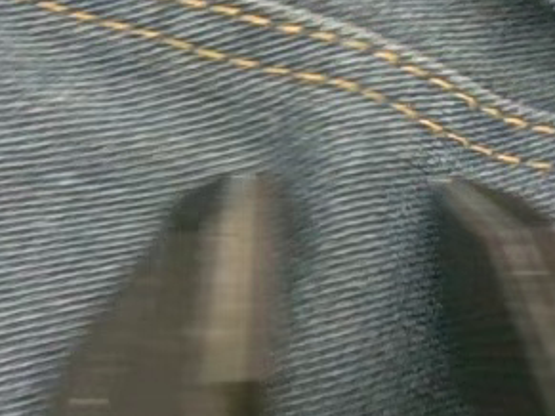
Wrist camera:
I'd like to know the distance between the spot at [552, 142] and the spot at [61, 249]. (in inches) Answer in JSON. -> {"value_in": 2.6}
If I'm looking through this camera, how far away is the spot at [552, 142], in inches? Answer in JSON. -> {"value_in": 4.0}
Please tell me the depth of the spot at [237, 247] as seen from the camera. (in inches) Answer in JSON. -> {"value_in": 3.1}
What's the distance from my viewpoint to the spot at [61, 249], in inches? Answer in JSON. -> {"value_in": 3.6}
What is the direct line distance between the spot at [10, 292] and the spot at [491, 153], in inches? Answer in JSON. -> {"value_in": 2.5}
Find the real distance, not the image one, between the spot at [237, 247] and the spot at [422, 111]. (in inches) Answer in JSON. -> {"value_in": 1.4}
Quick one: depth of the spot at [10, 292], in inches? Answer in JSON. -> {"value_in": 3.5}
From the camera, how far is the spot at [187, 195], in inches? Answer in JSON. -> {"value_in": 3.6}
